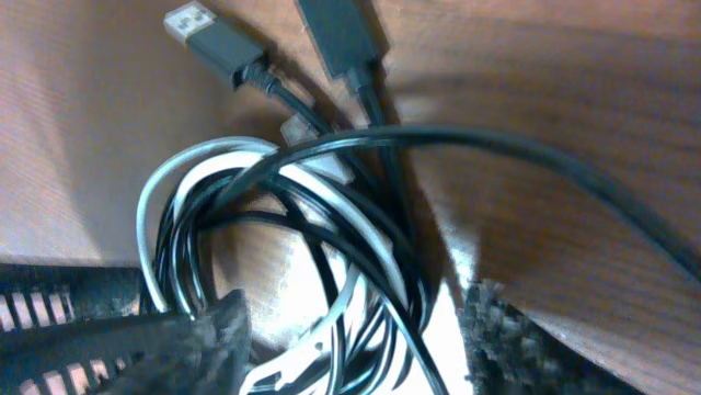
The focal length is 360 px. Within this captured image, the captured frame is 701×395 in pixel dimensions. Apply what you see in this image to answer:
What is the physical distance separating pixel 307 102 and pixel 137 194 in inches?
3.65

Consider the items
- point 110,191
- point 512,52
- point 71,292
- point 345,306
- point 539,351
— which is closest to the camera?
point 539,351

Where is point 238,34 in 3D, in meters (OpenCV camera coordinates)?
(-0.034, -0.051, 0.111)

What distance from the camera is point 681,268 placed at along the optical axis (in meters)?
0.079

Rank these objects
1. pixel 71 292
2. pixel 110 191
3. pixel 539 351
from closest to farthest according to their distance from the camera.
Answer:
1. pixel 539 351
2. pixel 71 292
3. pixel 110 191

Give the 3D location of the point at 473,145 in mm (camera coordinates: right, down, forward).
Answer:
(33, -13, 92)

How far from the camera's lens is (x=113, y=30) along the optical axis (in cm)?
13.8

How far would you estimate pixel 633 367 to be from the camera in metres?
0.087

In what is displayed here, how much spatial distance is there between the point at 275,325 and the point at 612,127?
0.120 metres

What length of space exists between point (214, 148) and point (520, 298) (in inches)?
4.24

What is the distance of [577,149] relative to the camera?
83 mm

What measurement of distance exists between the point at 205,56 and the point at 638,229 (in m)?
0.125

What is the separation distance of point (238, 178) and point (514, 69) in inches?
3.19

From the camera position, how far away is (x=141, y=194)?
0.481ft

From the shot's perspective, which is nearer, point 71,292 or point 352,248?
point 352,248

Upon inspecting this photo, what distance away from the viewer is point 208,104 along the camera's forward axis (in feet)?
0.412

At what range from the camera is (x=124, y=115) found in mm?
145

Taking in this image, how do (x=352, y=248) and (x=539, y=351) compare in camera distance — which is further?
(x=352, y=248)

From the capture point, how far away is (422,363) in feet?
0.315

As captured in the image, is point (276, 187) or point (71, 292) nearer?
point (276, 187)

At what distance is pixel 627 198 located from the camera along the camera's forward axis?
0.079 metres

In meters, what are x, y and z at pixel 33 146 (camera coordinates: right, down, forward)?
(-0.158, -0.025, 0.177)

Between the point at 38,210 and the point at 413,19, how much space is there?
0.212m
